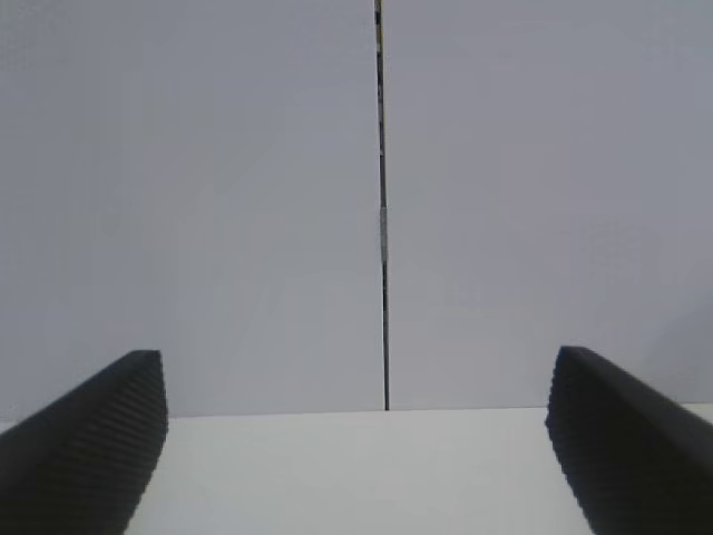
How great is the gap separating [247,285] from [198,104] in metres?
0.142

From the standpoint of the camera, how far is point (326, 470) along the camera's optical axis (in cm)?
44.3

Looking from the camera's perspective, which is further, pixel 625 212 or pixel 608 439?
pixel 625 212

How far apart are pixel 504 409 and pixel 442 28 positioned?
12.58 inches

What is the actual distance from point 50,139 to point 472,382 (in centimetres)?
38.0

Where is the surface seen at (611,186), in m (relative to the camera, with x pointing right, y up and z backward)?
(0.182, 0.049, -0.427)

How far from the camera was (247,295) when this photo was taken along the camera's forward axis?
18.12 inches

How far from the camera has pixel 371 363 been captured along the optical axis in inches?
18.98

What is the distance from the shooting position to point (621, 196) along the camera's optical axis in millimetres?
429

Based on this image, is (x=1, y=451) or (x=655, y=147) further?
(x=655, y=147)

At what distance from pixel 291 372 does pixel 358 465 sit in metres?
0.093

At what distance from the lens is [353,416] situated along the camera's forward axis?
500 mm

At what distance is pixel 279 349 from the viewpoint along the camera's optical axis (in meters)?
0.476

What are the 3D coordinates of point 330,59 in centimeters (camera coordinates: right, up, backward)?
(-2.3, 13.4, -40.1)

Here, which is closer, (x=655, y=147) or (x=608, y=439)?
(x=608, y=439)

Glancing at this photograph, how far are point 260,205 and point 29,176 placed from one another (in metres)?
0.170

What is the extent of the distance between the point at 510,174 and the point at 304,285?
0.179m

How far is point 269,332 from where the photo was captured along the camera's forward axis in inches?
18.54

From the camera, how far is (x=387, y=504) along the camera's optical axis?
41.4 cm

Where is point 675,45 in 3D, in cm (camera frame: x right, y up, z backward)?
(21.3, 14.2, -39.7)

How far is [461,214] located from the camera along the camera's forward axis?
431mm
